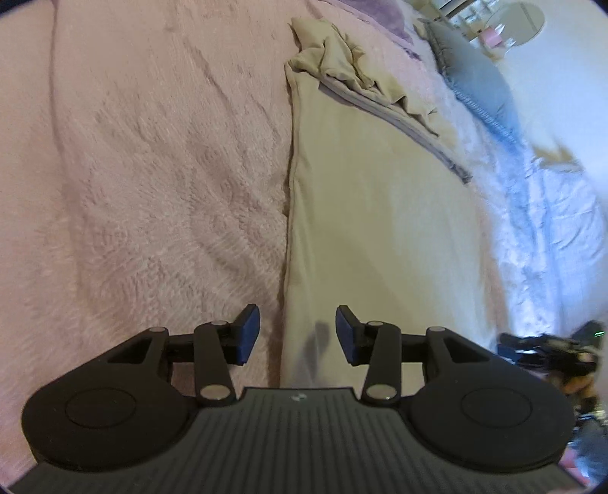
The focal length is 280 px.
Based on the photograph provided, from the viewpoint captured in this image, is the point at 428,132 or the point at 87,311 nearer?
the point at 87,311

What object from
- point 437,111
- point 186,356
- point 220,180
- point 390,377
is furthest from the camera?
point 437,111

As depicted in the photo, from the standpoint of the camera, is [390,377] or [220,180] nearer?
[390,377]

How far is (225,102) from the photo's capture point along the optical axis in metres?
0.213

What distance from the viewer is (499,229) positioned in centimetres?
48.0

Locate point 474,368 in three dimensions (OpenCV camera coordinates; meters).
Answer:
(0.048, 0.033, 0.063)

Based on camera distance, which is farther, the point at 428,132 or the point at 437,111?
the point at 437,111

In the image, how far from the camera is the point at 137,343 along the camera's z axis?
8.2 centimetres

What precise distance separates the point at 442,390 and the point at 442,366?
12mm

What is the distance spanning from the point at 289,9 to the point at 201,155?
1.120 ft

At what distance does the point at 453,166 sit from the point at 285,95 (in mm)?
325

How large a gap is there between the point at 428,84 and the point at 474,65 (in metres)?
0.312

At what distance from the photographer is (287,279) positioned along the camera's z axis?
0.607 feet

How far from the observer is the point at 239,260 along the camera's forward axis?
0.175 meters

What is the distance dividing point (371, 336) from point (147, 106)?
0.212m

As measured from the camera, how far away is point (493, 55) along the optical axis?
1110mm

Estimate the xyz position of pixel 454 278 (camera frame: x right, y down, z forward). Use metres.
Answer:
(0.190, 0.038, 0.317)

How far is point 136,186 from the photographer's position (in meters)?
0.151

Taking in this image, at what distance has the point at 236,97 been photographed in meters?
0.221

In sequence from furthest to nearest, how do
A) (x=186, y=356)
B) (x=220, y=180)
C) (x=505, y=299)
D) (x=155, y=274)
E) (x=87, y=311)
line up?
(x=505, y=299), (x=220, y=180), (x=155, y=274), (x=87, y=311), (x=186, y=356)

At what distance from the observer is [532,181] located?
758 millimetres

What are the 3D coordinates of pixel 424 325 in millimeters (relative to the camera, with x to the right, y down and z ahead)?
(120, 75, 253)

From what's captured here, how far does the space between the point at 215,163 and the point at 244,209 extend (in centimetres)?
4.0
